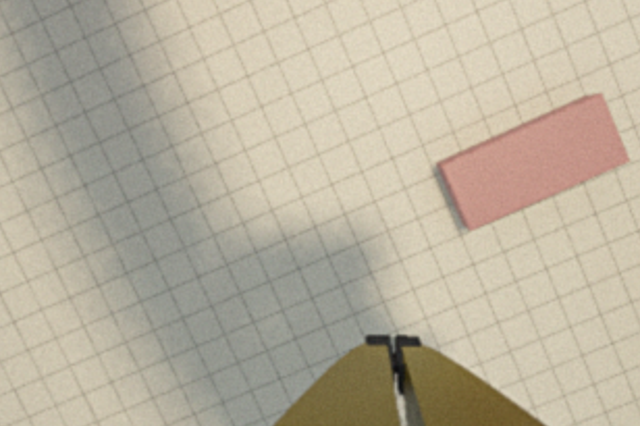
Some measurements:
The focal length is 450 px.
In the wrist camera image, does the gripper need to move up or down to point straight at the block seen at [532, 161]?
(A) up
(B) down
(A)
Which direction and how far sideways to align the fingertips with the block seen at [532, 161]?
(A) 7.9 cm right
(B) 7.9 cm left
(A)
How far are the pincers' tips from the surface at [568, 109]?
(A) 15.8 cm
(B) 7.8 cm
(A)
